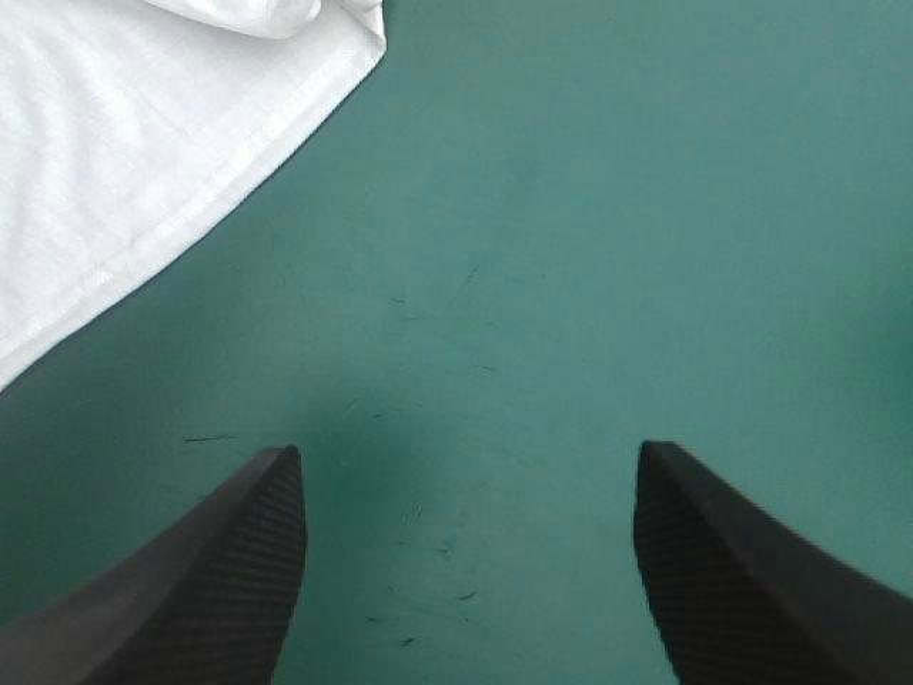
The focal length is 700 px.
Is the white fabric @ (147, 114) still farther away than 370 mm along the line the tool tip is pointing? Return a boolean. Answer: False
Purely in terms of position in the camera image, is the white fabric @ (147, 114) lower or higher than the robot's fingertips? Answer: The white fabric @ (147, 114) is higher in the camera image.
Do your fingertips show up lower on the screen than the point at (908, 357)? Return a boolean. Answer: True.
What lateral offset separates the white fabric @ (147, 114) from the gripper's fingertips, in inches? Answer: 6 in to the left or so.
